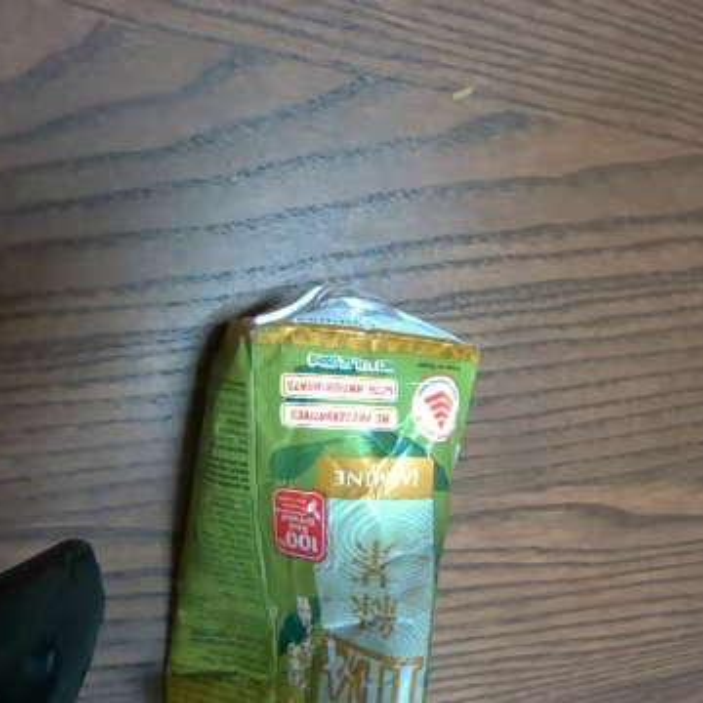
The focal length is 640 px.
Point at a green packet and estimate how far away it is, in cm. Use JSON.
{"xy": [340, 389], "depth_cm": 13.1}
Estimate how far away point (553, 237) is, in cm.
20.6
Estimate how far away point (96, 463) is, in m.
0.153
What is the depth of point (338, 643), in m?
0.135
